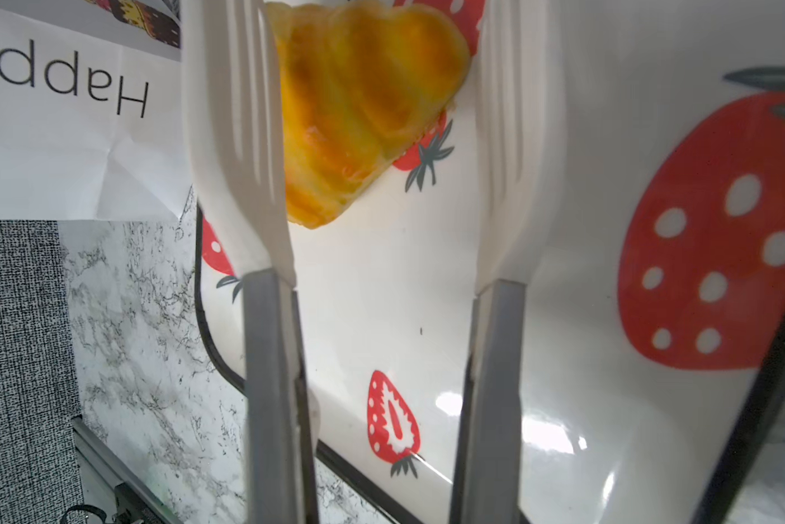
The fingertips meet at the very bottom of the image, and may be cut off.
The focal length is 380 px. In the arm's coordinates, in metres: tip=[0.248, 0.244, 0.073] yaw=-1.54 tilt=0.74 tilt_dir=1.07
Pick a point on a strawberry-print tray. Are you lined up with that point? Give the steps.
Strawberry-print tray: at (725, 93)
Where the gripper would land if lowered straight down: (505, 416)
Error right in the picture ≈ 0.054 m
Error up in the picture ≈ 0.096 m
Picture right, in the arm's axes = (cos(yaw), sin(yaw)) = (cos(-1.54), sin(-1.54)) = (0.031, -1.000)
Picture up, in the arm's axes = (-sin(yaw), cos(yaw)) = (1.000, 0.031)
Move = error right × picture right + error up × picture up = 0.054 × (0.031, -1.000) + 0.096 × (1.000, 0.031) = (0.098, -0.051) m
Target = tip + move = (0.248, 0.244) + (0.098, -0.051) = (0.346, 0.193) m
Distance to move = √(0.098² + (-0.051)²) = 0.110 m
Lined up (within 0.02 m)? 0.110 ≥ 0.02, so no
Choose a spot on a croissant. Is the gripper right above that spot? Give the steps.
Croissant: at (374, 65)
Where the gripper would land if lowered straight down: (505, 416)
Error right in the picture ≈ -0.035 m
Error up in the picture ≈ 0.113 m
Picture right, in the arm's axes = (cos(yaw), sin(yaw)) = (cos(-1.54), sin(-1.54)) = (0.031, -1.000)
Picture up, in the arm's axes = (-sin(yaw), cos(yaw)) = (1.000, 0.031)
Move = error right × picture right + error up × picture up = -0.035 × (0.031, -1.000) + 0.113 × (1.000, 0.031) = (0.112, 0.039) m
Target = tip + move = (0.248, 0.244) + (0.112, 0.039) = (0.360, 0.283) m
Distance to move = √(0.112² + 0.039²) = 0.119 m
Lined up (within 0.02 m)? 0.119 ≥ 0.02, so no
